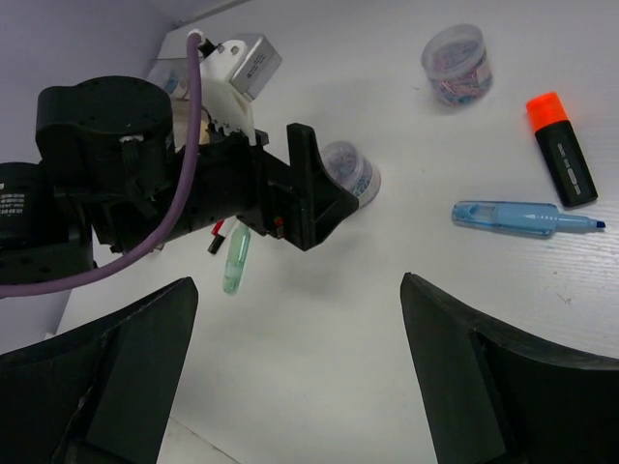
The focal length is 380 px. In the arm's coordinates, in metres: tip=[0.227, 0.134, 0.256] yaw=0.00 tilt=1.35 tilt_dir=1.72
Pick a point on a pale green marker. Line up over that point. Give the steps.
Pale green marker: pixel (239, 242)
Where the gripper would land: (462, 350)
Gap right in the image ≈ -0.255 m
Gap up in the image ≈ 0.159 m
Image right, in the arm's axes = (cos(yaw), sin(yaw)) = (cos(0.00), sin(0.00)) = (1.000, 0.000)
Image up, in the arm's axes = (-sin(yaw), cos(yaw)) = (0.000, 1.000)
Move = gap right × image right + gap up × image up = -0.255 × (1.000, 0.000) + 0.159 × (0.000, 1.000) = (-0.255, 0.159) m
Goal = tip + move = (0.227, 0.134) + (-0.255, 0.159) = (-0.028, 0.293) m
Length of the move = √((-0.255)² + 0.159²) = 0.301 m
Lined up to begin with (within 0.02 m)? 0.301 ≥ 0.02, so no
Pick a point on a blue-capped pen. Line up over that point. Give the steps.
Blue-capped pen: pixel (543, 219)
Where the gripper would land: (462, 350)
Gap right in the image ≈ 0.085 m
Gap up in the image ≈ 0.093 m
Image right, in the arm's axes = (cos(yaw), sin(yaw)) = (cos(0.00), sin(0.00)) = (1.000, 0.000)
Image up, in the arm's axes = (-sin(yaw), cos(yaw)) = (0.000, 1.000)
Move = gap right × image right + gap up × image up = 0.085 × (1.000, 0.000) + 0.093 × (0.000, 1.000) = (0.085, 0.093) m
Goal = tip + move = (0.227, 0.134) + (0.085, 0.093) = (0.312, 0.227) m
Length of the move = √(0.085² + 0.093²) = 0.126 m
Lined up to begin with (within 0.02 m)? 0.126 ≥ 0.02, so no
